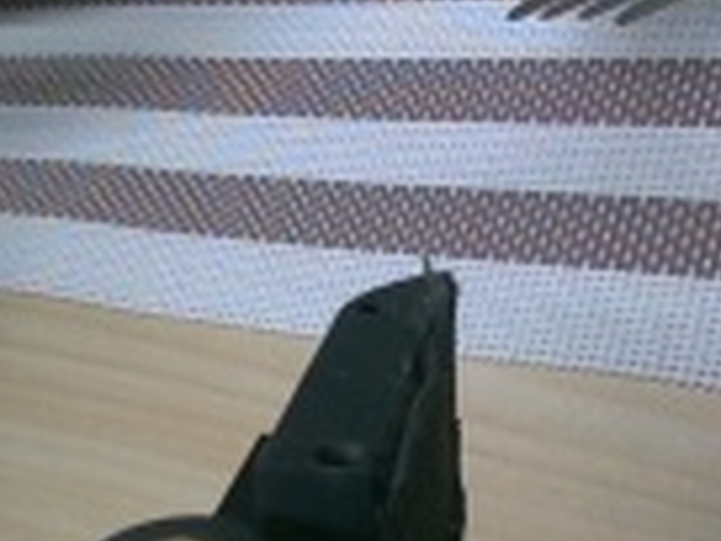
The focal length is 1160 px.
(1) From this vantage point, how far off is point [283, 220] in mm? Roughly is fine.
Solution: approximately 191 mm
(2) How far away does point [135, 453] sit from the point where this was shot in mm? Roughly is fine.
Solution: approximately 188 mm
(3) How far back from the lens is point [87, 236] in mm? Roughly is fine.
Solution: approximately 214 mm
